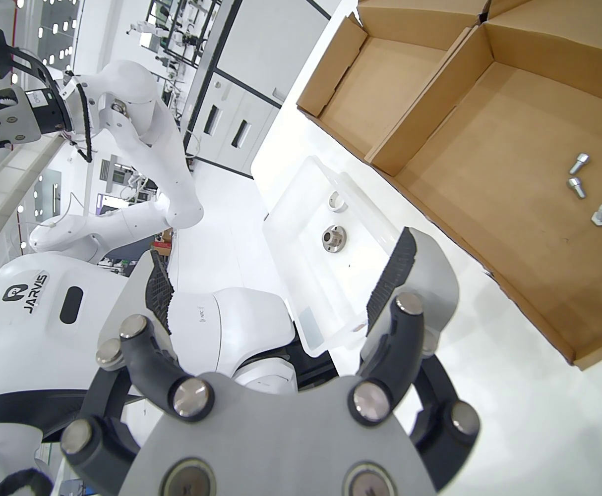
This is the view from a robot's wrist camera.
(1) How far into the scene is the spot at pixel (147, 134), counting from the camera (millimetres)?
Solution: 372
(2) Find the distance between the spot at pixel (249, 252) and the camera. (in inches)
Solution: 100.0
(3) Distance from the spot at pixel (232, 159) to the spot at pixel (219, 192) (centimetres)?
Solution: 281.8
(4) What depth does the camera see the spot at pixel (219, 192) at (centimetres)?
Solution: 363.1
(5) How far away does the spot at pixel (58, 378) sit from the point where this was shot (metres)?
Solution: 0.284
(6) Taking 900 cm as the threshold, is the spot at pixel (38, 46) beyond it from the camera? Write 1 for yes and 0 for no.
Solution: 0
